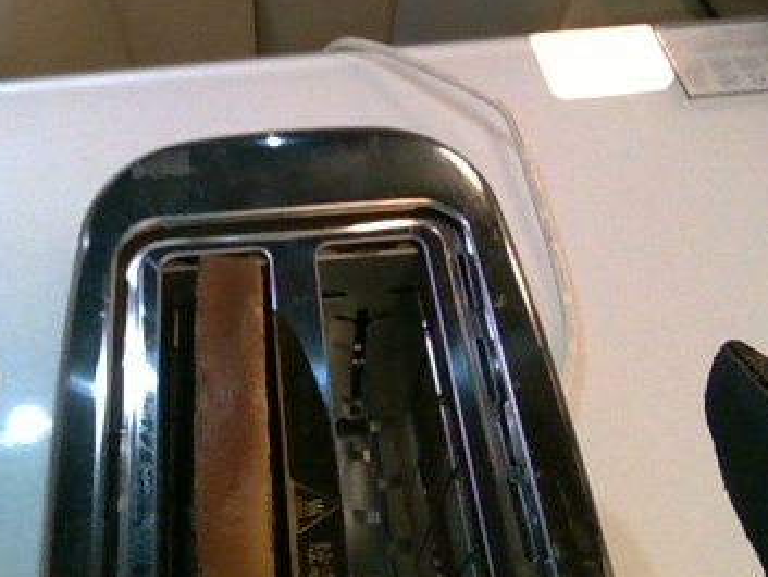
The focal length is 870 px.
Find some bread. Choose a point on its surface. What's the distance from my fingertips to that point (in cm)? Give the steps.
Where the fingertips would meet: at (347, 368), depth ≈ 10.0 cm
Bread: at (231, 379), depth ≈ 23.2 cm
Ahead = object depth - fingertip depth = 23.2 - 10.0 = 13.2 cm
Right of the fingertips ≈ -2.0 cm
Down from the fingertips ≈ 3.3 cm
Distance = sqrt(ahead^2 + right^2 + down^2) = sqrt(13.2^2 + (-2.0)^2 + 3.3^2) = 13.8 cm
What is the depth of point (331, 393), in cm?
26.4
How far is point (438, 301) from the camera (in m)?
0.289
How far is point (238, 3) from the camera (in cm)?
80.1
